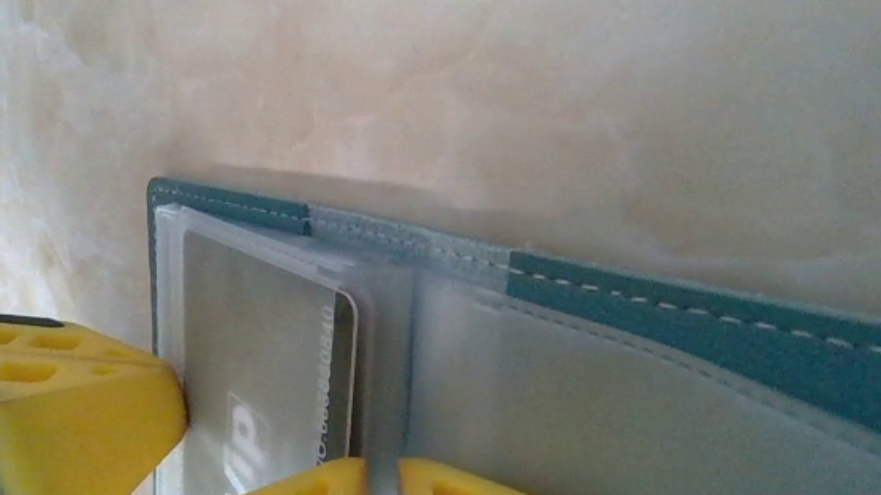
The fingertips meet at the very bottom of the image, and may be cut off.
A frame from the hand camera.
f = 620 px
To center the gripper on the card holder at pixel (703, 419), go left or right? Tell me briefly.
Right.
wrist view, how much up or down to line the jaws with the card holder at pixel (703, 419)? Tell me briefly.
I'd say 26 mm up.
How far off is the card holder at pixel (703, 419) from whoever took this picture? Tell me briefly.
That's 69 mm.
